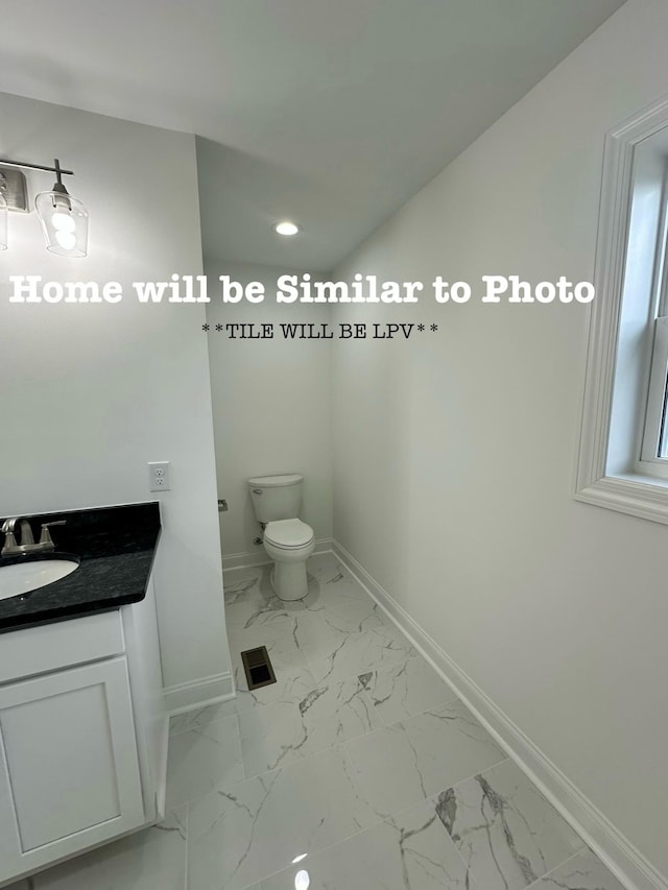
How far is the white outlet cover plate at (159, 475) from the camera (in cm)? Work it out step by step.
Opposite edges: (159, 461), (159, 492)
Actual size ≈ 12.4 cm
Size in the image = 492 - 461 = 31 px
Focal length ≈ 370 px
Distance = focal length * actual size / size in the image = 370 * 12.4 / 31 = 148.0 cm
